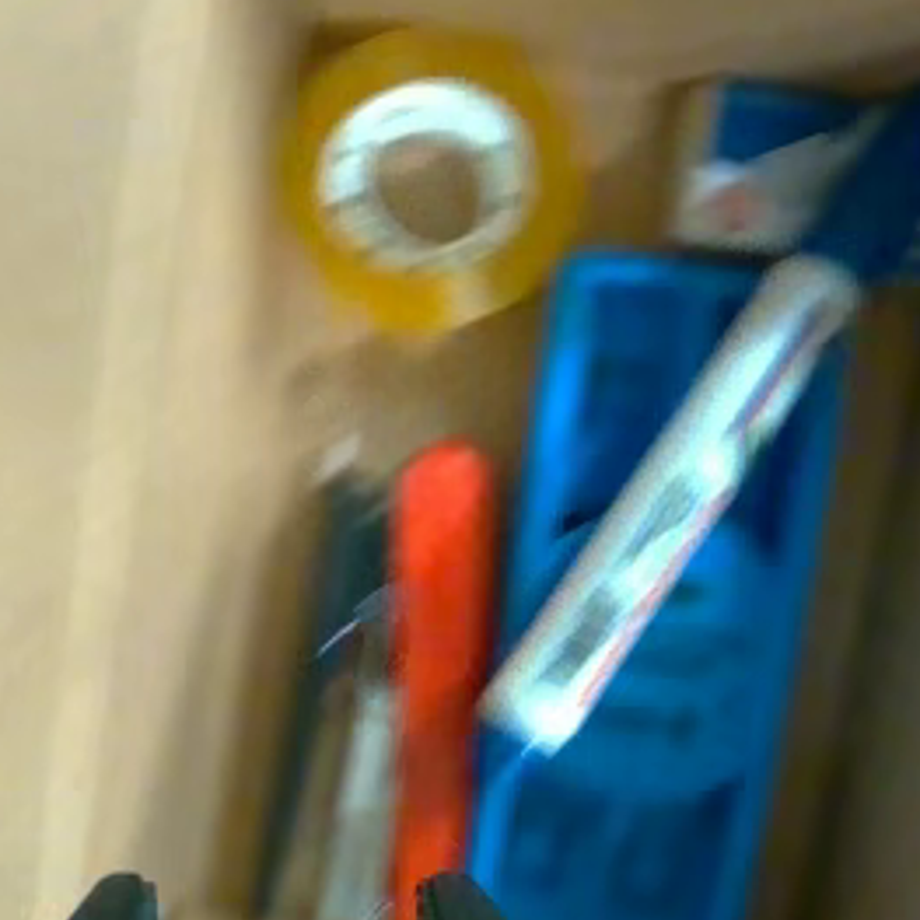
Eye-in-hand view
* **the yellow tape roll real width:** 2 in
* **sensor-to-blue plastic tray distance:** 8 in
